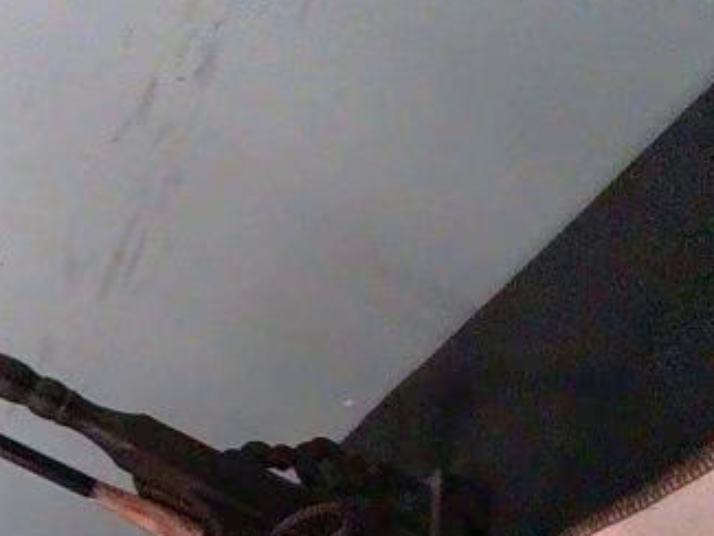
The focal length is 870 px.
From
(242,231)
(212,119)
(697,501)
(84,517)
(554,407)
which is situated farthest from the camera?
(84,517)

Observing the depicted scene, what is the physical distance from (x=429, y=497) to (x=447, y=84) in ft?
0.528

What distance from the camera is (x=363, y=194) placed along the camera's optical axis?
39.3 cm

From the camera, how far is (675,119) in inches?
14.12

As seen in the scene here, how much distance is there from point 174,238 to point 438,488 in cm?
18.1

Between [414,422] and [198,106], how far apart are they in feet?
0.589

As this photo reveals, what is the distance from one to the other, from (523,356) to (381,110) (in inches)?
4.56

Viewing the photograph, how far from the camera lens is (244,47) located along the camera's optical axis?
1.155 ft

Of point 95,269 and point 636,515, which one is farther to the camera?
point 95,269

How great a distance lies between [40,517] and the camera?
1.938 feet

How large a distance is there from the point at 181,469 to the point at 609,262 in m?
0.179

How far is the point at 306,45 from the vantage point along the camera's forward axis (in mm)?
351

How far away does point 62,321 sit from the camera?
0.461 m

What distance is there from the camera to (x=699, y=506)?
236 mm

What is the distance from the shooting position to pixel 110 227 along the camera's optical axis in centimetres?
41.6

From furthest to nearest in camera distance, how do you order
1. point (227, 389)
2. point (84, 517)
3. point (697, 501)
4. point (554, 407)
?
point (84, 517) → point (227, 389) → point (554, 407) → point (697, 501)

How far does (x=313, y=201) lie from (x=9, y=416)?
266 millimetres

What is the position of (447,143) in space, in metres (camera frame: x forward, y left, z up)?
(0.374, -0.036, 0.051)

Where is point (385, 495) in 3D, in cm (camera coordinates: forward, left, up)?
(30.8, -1.0, -8.1)

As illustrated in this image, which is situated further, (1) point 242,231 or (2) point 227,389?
(2) point 227,389

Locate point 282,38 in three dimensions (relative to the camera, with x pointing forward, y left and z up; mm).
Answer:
(349, 30, 90)

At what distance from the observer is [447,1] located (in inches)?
13.26

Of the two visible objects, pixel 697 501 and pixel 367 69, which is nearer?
pixel 697 501
